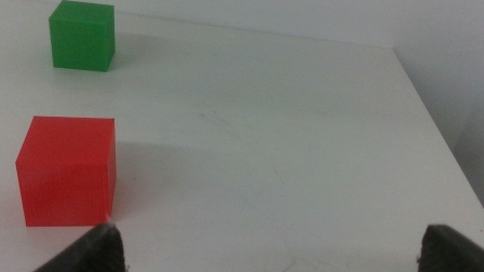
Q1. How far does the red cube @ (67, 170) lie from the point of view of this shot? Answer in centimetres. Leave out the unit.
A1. 29.0

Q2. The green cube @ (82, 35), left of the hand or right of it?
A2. left

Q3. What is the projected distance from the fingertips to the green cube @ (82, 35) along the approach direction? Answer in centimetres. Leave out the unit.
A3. 36.9

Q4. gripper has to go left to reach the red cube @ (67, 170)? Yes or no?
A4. Yes.

